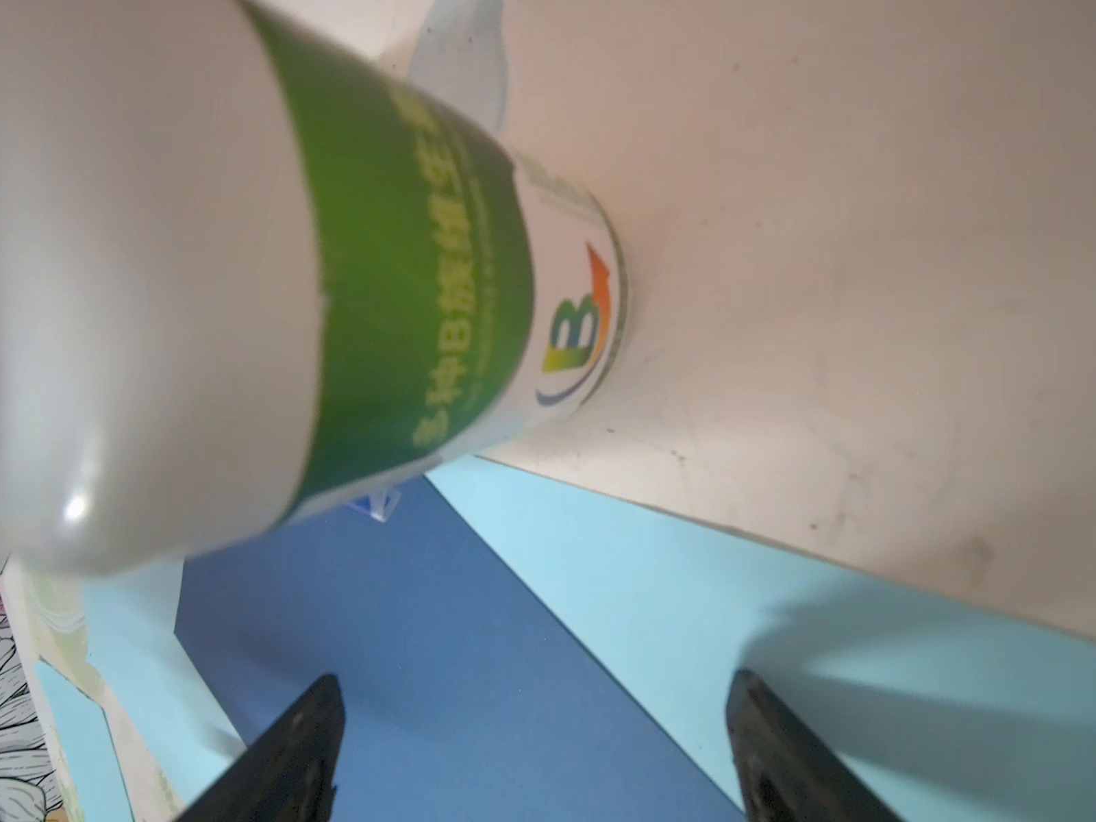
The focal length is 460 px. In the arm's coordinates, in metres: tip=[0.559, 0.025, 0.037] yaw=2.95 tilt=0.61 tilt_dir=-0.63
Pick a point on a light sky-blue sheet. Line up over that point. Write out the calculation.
Light sky-blue sheet: pixel (670, 590)
Where the gripper would land: (593, 620)
Offset right in the image ~ 0.019 m
Offset up in the image ~ 0.014 m
Image right, in the arm's axes = (cos(yaw), sin(yaw)) = (cos(2.95), sin(2.95)) = (-0.982, 0.190)
Image up, in the arm's axes = (-sin(yaw), cos(yaw)) = (-0.190, -0.982)
Move = offset right * image right + offset up * image up = 0.019 * (-0.982, 0.190) + 0.014 * (-0.190, -0.982) = (-0.021, -0.010) m
New position = tip + move = (0.559, 0.025) + (-0.021, -0.010) = (0.538, 0.015) m
Distance to move = sqrt((-0.021)**2 + (-0.010)**2) = 0.023 m
Already lined up (within 0.02 m)? 0.023 >= 0.02, so no
